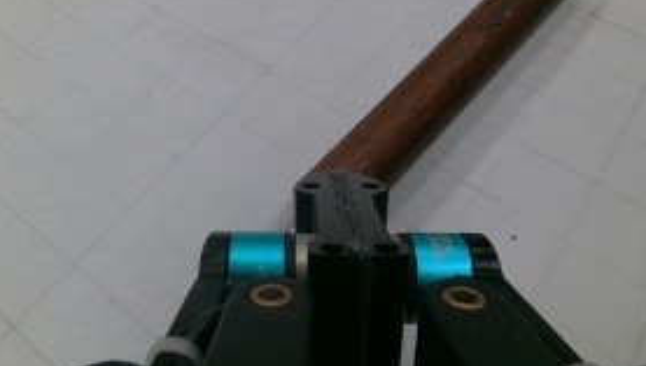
The spot at (586, 329) and the spot at (502, 164) differ in depth, and the closer of them is the spot at (586, 329).
Measured from the camera, the spot at (316, 78) is 6.1 inches away.
The real-world distance between the spot at (502, 164) and the spot at (521, 106) is approximately 0.9 inches.
The camera's distance to the spot at (134, 206) comes out to 5.3 inches.
From the viewpoint of this photo, the spot at (257, 110) is 5.9 inches away.
The estimated depth of the spot at (637, 78) from the camera is 6.2 inches.
From the viewpoint of this photo, the spot at (521, 106) is 6.0 inches away.
